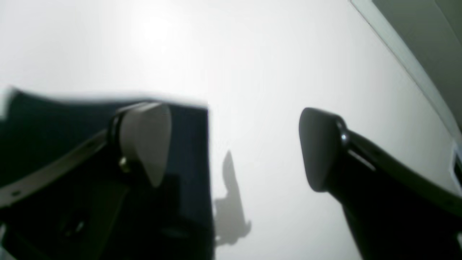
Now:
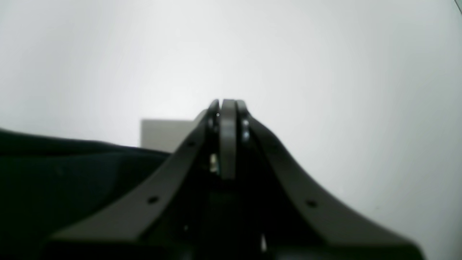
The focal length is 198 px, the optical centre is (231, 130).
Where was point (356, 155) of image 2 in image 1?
[282, 118]
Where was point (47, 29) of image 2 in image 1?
[78, 34]
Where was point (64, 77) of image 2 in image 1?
[87, 62]
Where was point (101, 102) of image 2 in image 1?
[110, 78]
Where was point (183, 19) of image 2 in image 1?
[161, 31]
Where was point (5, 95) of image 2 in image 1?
[50, 72]
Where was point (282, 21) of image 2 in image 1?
[224, 34]
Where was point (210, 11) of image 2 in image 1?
[178, 27]
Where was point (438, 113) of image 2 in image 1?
[339, 93]
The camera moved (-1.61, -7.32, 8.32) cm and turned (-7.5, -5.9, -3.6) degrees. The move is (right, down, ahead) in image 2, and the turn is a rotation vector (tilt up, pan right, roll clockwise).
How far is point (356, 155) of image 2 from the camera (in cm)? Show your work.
Match in image 1: (282, 118)
Lens distortion: small
Corrected for the turn = (282, 118) rotated by (7.5, 5.9, 3.6) degrees = (307, 95)
Disparity in y = 95 - 155 = -60 px
Pixels from centre = 95 - 130 = -35 px
Depth = (focal length * move down - pixels from centre * move ahead) / disparity = (198 * (-7.32) - (-35) * 8.32) / (-60) = (-1449.36 - (-291.2)) / (-60) = -1158.16 / (-60) = 19.3 cm
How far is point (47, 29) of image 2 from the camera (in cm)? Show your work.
Match in image 1: (78, 34)
Lens distortion: small
Corrected for the turn = (78, 34) rotated by (7.5, 5.9, 3.6) degrees = (105, -1)
Disparity in x = 105 - 47 = 58 px
Pixels from centre = 105 - 231 = -126 px
Depth = (focal length * move right - pixels from centre * move ahead) / disparity = (198 * (-1.61) - (-126) * 8.32) / 58 = (-318.78 - (-1048.32)) / 58 = 729.54 / 58 = 12.6 cm
